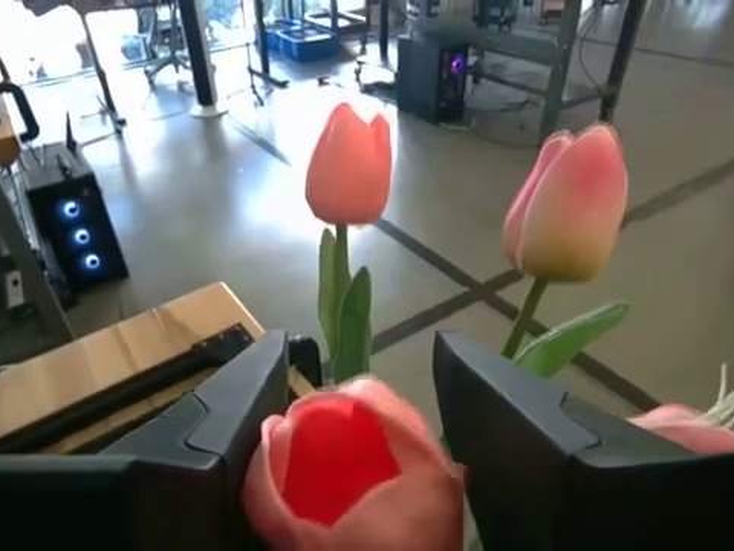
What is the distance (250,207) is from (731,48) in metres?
4.003

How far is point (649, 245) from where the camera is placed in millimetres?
2134

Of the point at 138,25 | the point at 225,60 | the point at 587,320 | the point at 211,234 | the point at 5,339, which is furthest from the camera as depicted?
the point at 225,60

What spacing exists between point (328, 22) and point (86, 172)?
3.543 meters

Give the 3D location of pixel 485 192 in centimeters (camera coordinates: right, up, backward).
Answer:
(57.5, 41.1, -250.4)

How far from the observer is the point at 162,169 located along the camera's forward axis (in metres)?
2.799

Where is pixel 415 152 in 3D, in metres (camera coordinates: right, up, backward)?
(0.268, 0.706, -2.880)

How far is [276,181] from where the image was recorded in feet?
8.692

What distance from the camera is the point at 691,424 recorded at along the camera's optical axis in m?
0.138

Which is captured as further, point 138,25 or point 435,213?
point 138,25

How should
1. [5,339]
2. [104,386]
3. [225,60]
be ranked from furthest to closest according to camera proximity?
[225,60], [5,339], [104,386]

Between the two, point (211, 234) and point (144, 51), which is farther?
point (144, 51)

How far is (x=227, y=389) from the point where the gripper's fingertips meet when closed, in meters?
0.042

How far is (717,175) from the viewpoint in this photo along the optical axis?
8.513 feet

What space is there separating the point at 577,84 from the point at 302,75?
7.059ft

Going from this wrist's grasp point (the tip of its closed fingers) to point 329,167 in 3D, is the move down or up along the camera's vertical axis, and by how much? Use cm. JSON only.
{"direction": "up", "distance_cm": 5.7}

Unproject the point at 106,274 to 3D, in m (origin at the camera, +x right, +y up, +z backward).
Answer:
(-1.032, 0.003, -1.885)

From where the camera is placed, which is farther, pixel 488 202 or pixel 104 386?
pixel 488 202

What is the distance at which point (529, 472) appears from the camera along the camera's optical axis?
7.3 centimetres

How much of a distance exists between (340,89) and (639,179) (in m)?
2.189

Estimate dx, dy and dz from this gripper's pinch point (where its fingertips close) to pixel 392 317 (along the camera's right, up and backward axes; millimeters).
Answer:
(84, -131, -1687)

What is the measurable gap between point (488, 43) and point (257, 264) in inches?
75.15

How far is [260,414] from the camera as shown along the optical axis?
72mm

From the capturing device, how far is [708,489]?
45 mm

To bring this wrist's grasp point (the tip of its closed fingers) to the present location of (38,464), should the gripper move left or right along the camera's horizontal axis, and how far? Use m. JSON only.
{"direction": "left", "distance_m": 0.024}

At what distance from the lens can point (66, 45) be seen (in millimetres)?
3319

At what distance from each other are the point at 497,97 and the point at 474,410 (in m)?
3.550
